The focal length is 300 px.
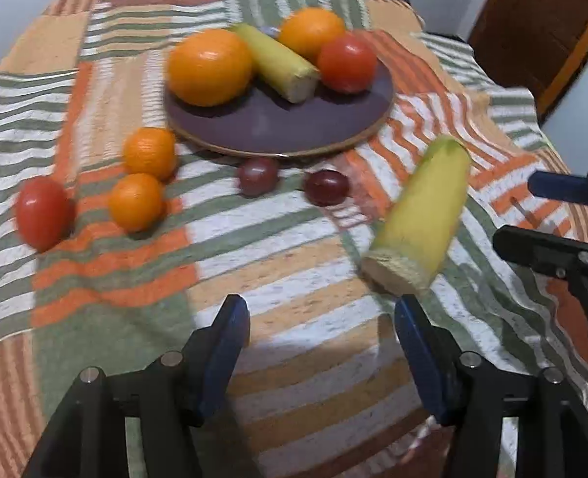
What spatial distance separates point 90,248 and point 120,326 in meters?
0.060

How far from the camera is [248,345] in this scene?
5.05 inches

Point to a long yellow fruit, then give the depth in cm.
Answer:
[419,221], 13.1 cm

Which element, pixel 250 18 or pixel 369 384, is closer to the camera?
pixel 369 384

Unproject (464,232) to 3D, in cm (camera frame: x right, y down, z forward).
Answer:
(10.4, -0.3, 16.3)

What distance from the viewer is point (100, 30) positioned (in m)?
0.254

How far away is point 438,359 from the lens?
0.074 meters

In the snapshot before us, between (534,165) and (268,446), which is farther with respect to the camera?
(534,165)

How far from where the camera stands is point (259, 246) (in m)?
0.156

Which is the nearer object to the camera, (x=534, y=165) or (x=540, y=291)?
(x=540, y=291)

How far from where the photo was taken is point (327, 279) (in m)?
0.148

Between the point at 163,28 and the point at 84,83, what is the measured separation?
13.3 centimetres

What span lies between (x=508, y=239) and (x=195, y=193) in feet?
0.560

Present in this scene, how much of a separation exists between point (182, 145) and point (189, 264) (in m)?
0.095

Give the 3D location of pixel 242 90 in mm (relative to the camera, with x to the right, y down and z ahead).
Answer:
(-41, -111, 206)

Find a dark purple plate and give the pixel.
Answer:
[272, 128]

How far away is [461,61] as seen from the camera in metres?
0.312

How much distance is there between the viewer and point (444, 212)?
13.5cm

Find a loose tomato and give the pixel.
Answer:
[44, 212]

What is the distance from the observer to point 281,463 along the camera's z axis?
3.76 inches
